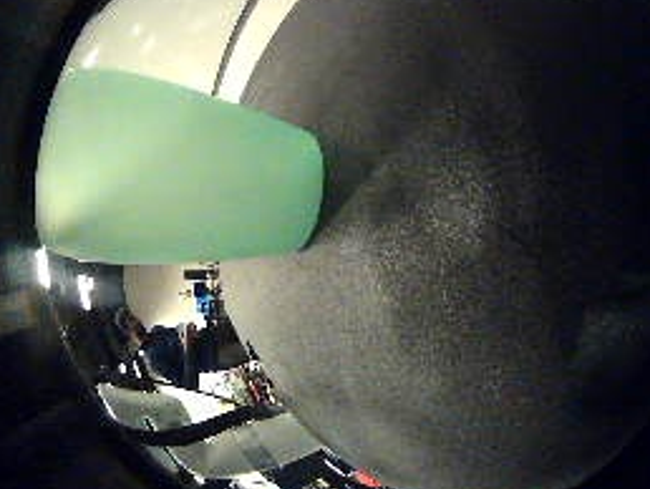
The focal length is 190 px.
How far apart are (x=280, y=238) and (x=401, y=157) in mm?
65

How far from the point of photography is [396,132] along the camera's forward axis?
0.059m

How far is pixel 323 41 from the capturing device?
11.0cm

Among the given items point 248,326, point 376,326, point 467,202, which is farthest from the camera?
point 248,326

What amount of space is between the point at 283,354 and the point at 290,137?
0.169 m

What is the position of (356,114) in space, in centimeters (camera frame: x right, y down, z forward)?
(1.2, -6.2, 7.7)

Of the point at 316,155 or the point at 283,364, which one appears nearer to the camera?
the point at 316,155

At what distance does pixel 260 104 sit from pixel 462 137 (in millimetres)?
335

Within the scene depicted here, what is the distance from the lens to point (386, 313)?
0.069 meters

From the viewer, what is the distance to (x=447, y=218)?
4.8cm

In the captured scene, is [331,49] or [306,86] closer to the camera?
[331,49]

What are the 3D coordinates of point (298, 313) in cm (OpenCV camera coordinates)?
(-1.9, 4.6, 13.0)

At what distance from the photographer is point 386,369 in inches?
2.80

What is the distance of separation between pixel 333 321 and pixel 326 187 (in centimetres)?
6.8

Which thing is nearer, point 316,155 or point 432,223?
point 432,223

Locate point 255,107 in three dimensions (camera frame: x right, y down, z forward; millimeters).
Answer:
(-147, -244, 300)

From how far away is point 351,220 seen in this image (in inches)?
3.24

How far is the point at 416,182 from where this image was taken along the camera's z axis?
0.180 ft

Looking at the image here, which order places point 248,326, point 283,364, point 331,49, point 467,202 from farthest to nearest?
1. point 248,326
2. point 283,364
3. point 331,49
4. point 467,202

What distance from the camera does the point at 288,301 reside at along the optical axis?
0.466 feet

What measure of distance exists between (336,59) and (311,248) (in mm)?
128

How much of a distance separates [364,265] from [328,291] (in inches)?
1.17

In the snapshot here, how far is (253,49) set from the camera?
1.665ft
